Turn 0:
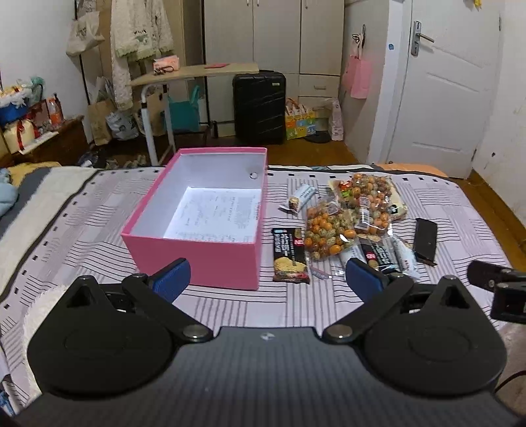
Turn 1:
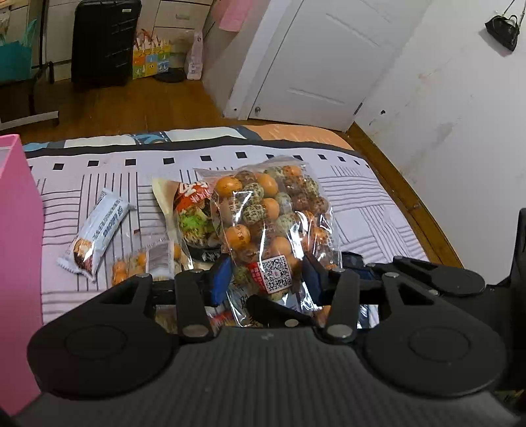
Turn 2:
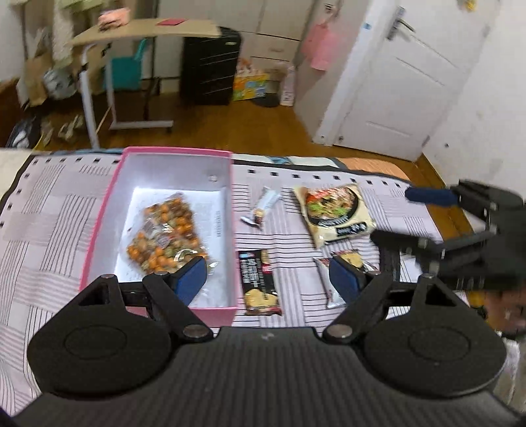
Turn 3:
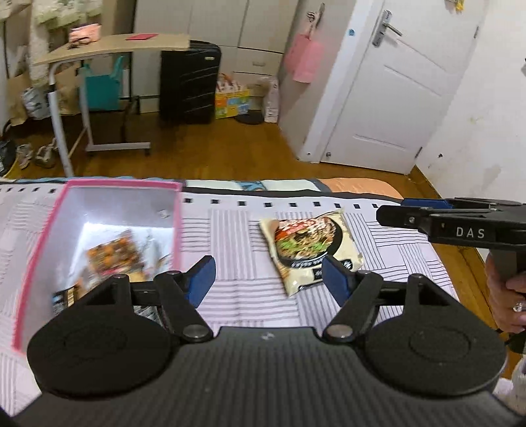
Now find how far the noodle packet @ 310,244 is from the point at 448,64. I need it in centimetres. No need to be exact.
158
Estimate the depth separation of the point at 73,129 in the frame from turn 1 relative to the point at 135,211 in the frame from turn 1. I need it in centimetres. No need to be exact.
55
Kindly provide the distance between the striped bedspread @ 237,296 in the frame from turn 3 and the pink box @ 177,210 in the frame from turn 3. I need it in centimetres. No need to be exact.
15
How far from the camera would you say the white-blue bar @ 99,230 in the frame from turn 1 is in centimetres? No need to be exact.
20
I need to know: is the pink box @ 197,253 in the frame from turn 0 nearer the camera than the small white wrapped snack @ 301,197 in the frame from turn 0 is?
yes
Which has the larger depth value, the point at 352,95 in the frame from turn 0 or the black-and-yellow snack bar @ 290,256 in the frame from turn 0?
point at 352,95 in the frame from turn 0
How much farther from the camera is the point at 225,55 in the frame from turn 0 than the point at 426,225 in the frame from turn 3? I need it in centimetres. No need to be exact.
133
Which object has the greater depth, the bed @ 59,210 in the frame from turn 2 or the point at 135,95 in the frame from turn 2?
point at 135,95 in the frame from turn 2
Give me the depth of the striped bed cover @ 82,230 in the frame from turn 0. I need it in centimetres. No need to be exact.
46
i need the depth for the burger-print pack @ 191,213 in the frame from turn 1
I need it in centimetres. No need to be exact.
23
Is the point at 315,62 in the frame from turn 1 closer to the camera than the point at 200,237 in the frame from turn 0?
no
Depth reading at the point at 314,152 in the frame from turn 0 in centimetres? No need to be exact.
171
